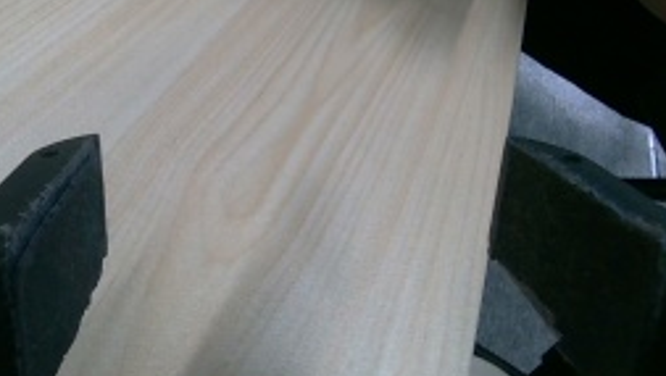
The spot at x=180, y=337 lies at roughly 0.121 m from the camera.
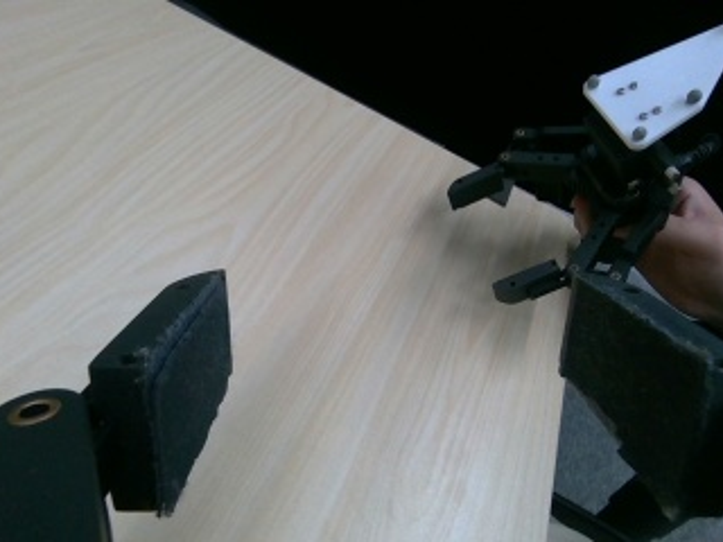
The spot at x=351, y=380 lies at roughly 0.270 m from the camera.
